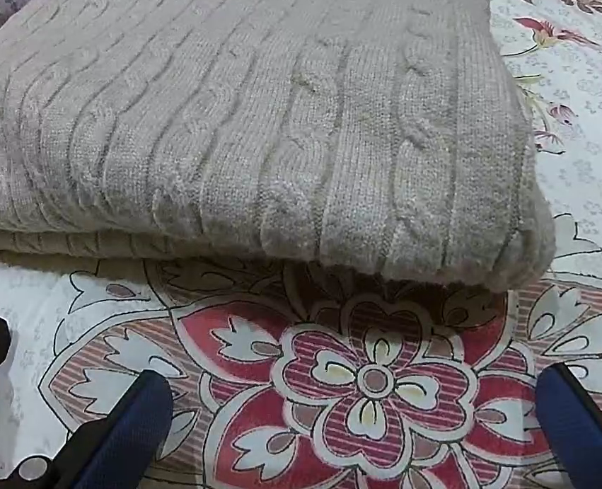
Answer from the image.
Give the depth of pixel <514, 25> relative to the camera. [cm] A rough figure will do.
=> approximately 19 cm
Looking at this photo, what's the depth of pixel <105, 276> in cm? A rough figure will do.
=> approximately 14 cm
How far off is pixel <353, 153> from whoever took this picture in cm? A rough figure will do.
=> approximately 9 cm
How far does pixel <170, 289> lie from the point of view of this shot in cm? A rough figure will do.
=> approximately 13 cm
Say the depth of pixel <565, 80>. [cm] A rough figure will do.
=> approximately 16 cm
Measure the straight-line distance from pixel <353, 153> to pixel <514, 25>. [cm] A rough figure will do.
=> approximately 17 cm
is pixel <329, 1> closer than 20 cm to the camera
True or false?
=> true
